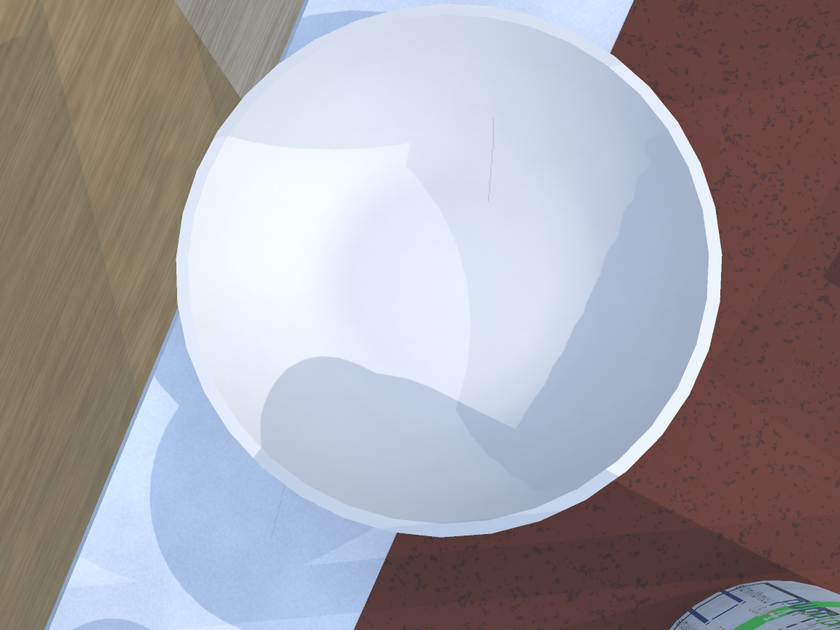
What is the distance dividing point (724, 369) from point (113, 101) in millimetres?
659

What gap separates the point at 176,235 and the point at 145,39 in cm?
25.5

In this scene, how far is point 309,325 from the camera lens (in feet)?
0.759

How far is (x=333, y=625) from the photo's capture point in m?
0.225

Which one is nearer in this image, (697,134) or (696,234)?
(696,234)

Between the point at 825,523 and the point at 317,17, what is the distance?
7.84 inches

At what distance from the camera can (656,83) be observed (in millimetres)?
242

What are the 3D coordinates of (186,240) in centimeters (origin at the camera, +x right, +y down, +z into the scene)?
(-5.8, -1.8, 21.0)

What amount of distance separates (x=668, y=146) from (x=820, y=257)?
0.059 m

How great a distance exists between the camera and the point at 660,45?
0.244 metres

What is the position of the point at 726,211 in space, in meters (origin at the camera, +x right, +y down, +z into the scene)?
(0.084, -0.029, 0.235)

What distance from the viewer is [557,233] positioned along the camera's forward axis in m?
0.233

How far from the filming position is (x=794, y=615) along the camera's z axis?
17.3 cm

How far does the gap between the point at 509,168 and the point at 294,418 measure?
90 millimetres

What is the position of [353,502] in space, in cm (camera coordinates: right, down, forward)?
(-1.6, 4.4, 19.8)

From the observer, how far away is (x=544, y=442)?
8.40 inches

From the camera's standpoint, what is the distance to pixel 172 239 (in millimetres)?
955

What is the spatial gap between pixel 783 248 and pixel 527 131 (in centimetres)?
7.7

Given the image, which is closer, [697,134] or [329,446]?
[329,446]

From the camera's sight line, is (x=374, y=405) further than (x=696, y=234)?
Yes

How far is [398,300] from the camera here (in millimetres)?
233
